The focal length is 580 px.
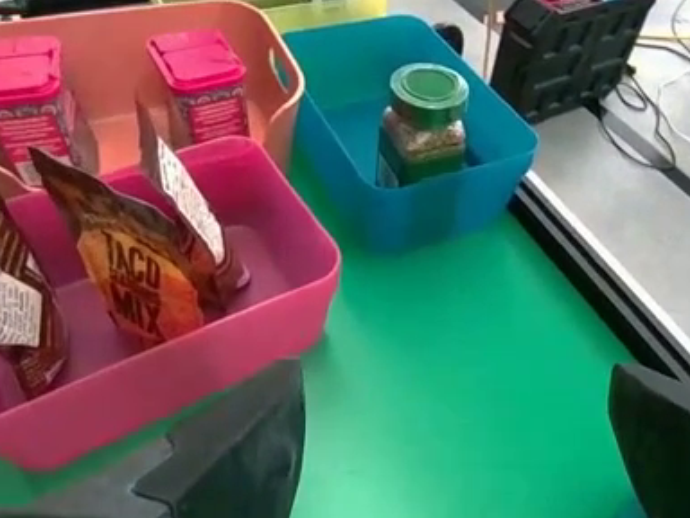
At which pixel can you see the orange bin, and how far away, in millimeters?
[97,38], 437 millimeters

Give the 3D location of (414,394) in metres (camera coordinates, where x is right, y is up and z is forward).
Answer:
(0.039, -0.076, 0.324)

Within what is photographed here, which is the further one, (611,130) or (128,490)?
(611,130)

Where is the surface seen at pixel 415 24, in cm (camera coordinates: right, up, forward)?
(5.9, 19.0, 47.9)

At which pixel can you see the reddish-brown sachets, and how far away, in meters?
[123,281], 0.291 meters

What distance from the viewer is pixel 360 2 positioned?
0.509m

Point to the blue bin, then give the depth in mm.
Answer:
(437, 180), 347 mm

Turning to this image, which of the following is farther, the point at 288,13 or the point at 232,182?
the point at 288,13

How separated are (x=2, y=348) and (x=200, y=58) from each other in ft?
0.683

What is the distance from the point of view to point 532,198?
40.9cm

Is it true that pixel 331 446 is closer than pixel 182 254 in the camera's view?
No

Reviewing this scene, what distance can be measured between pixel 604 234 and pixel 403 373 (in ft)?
4.813

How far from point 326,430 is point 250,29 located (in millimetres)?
300

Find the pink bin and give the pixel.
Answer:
[115, 362]

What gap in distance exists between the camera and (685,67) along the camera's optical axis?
2.255 m

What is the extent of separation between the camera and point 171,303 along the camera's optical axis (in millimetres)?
288

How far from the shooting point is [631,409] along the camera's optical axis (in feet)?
0.320

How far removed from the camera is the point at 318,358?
34.0cm

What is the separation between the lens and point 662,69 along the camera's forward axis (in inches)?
88.07

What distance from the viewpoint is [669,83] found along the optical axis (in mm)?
2165

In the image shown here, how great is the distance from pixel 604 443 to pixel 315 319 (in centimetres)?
17.3
